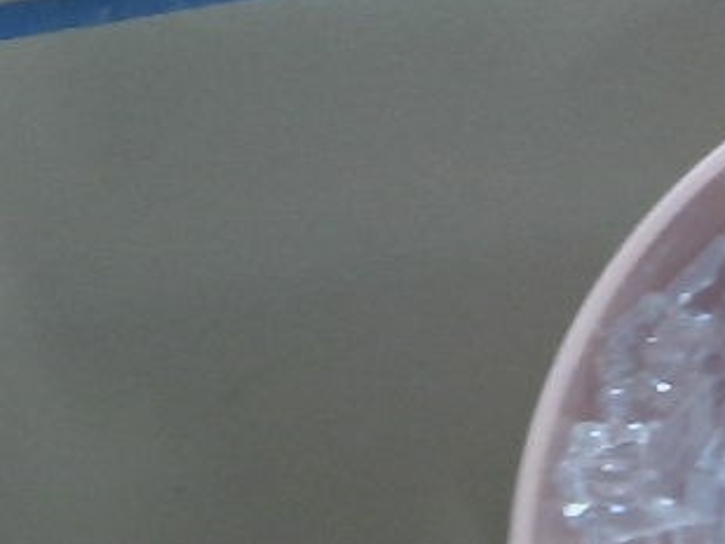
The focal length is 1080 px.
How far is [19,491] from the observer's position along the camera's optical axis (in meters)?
0.300

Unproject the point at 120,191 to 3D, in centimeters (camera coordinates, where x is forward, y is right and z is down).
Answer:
(30.3, -6.6, -2.2)

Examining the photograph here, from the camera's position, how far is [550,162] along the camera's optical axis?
0.968ft

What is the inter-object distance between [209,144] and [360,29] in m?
0.051

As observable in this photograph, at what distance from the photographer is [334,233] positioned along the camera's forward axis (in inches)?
11.74

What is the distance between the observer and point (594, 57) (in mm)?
296

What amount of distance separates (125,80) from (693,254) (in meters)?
0.159

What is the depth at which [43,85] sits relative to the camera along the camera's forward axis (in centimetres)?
30.6

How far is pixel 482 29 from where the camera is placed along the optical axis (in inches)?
11.76

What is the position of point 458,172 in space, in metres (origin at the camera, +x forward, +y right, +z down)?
(0.297, 0.026, -0.027)

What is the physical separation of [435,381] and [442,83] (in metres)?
0.081

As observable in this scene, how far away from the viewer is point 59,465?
29.9cm

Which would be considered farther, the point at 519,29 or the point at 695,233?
the point at 519,29

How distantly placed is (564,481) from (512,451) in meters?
0.052

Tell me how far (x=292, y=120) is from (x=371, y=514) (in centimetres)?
11.0

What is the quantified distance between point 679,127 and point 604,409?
0.297ft

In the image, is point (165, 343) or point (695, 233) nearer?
point (695, 233)

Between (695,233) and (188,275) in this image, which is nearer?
(695,233)

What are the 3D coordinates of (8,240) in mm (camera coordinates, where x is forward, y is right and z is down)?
(304, -97, -8)

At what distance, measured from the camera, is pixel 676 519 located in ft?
0.790

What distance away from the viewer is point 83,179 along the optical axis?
0.304m
